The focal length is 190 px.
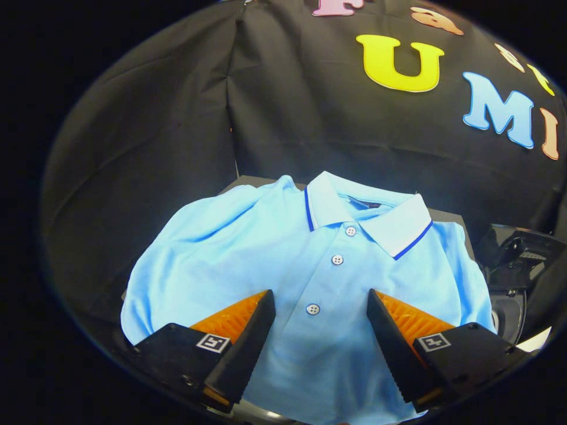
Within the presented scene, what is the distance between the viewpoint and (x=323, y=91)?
1.666 ft

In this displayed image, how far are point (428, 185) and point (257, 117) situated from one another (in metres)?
0.711

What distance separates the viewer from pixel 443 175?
52.4 centimetres

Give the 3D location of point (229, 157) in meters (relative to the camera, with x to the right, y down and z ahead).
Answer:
(-0.208, -0.227, 0.658)

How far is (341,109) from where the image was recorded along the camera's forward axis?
1.776 feet

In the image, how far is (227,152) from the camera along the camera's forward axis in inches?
25.33

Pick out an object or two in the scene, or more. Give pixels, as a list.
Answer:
- wall cloth (178,118)
- polo shirt (272,254)

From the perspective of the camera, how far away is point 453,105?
0.350 meters

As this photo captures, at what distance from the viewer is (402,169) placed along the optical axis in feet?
1.970

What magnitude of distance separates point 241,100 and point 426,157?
28.26 inches

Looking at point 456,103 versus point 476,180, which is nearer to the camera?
point 456,103

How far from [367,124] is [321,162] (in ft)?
0.783

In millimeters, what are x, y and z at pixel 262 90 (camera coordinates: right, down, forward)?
(-103, -477, 519)

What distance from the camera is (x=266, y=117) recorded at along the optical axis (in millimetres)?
584

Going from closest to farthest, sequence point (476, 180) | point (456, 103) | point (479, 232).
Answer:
point (456, 103) → point (476, 180) → point (479, 232)

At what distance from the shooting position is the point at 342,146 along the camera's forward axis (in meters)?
0.630

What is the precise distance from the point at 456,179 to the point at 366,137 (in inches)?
16.28
